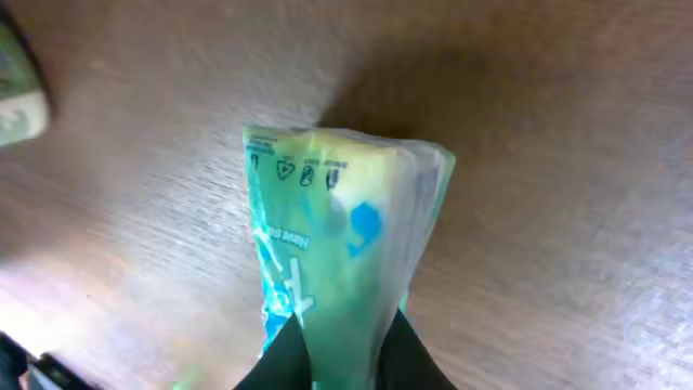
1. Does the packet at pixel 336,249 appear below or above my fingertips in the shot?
above
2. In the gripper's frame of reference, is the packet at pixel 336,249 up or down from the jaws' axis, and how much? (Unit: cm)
3.3 centimetres up
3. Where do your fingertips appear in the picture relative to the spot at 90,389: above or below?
above
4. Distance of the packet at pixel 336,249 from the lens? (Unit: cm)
about 6.9 centimetres
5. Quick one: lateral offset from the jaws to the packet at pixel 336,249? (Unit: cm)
0.1 centimetres to the left
